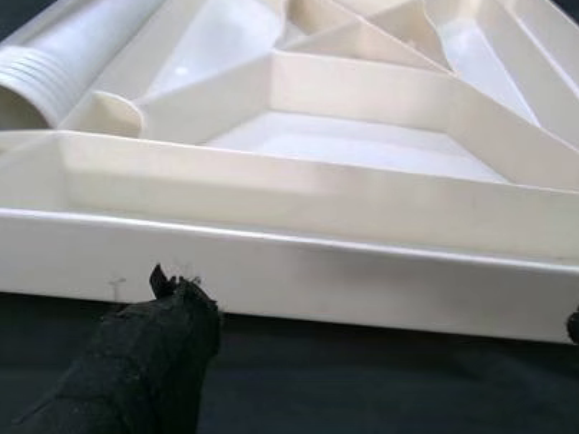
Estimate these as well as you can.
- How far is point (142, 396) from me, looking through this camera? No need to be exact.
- 7 cm
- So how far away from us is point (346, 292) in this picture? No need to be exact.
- 17 cm
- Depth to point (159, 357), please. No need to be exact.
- 8 cm
